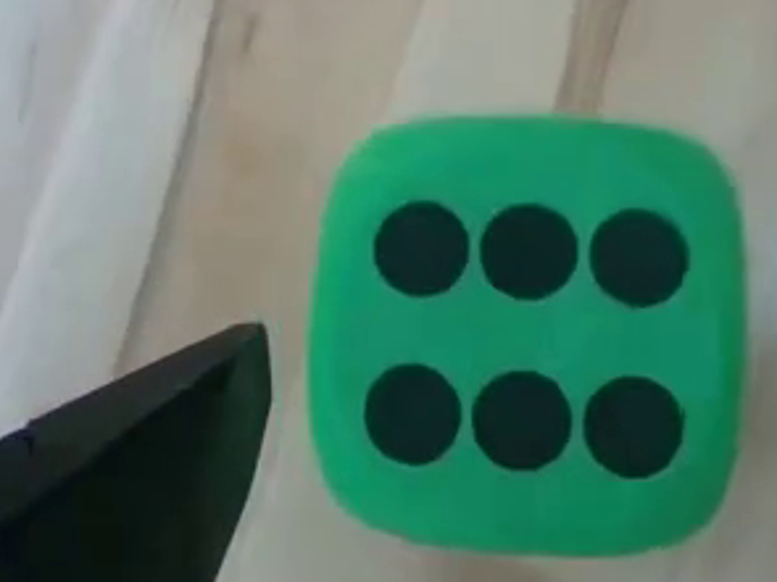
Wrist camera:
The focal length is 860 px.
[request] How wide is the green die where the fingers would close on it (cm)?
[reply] 7.6 centimetres.
